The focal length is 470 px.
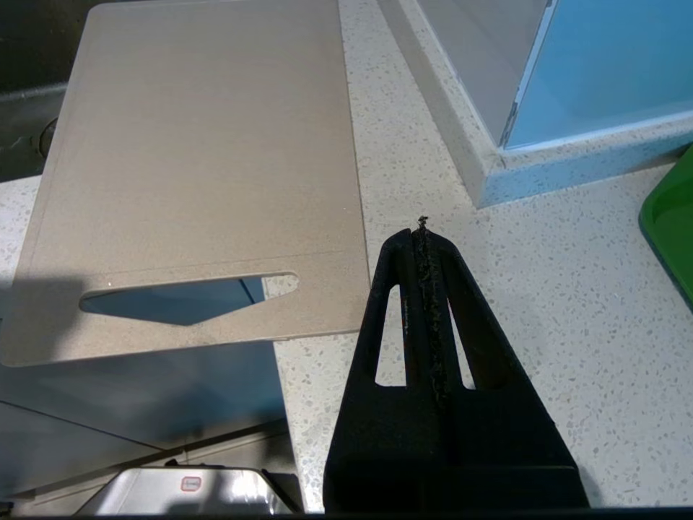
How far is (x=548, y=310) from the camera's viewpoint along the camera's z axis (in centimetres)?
31.4

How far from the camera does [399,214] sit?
0.359 metres

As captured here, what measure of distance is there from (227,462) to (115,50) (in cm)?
93.4

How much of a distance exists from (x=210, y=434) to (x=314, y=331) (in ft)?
2.693

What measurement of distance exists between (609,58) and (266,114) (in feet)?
0.879

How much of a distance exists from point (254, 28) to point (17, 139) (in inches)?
18.81

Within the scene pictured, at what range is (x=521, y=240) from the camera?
34.3 cm

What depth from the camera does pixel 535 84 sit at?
27.9cm

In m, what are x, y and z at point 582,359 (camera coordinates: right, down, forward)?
(0.155, 0.065, 0.296)

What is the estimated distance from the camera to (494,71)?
30.1 centimetres

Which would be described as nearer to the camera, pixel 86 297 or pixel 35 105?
pixel 86 297

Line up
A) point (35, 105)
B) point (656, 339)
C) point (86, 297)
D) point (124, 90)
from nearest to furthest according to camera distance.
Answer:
1. point (656, 339)
2. point (86, 297)
3. point (124, 90)
4. point (35, 105)

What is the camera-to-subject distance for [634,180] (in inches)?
14.44

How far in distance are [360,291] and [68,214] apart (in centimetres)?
23.6

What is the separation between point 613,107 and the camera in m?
0.314

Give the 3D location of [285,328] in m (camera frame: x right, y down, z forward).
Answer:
(-0.040, 0.046, 0.314)

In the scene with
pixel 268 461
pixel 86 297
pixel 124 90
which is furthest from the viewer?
pixel 268 461

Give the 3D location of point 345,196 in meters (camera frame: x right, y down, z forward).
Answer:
(0.000, -0.050, 0.365)

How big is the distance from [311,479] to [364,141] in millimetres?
263

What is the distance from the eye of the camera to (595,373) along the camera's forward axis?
0.291 m

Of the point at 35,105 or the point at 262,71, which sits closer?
the point at 262,71

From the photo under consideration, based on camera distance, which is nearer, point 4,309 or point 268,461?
point 4,309

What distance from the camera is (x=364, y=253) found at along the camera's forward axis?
1.116 feet
